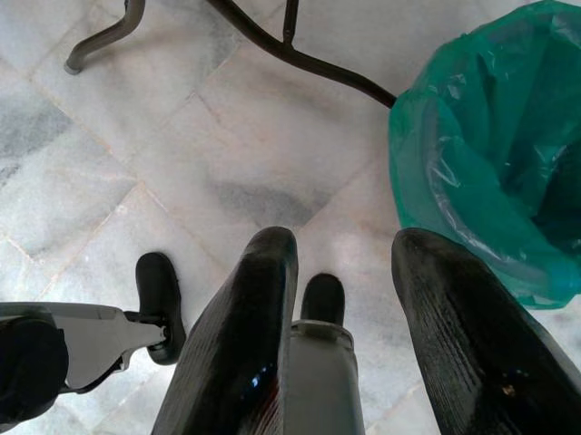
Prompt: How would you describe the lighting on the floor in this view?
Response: Fairly bright, with soft shadows

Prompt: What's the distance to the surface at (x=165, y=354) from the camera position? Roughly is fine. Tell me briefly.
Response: It's roughly 61 centimeters from the lens.

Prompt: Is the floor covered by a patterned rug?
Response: No, the floor is bare, pale, marble-like tile.

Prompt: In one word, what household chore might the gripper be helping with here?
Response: Cleanup

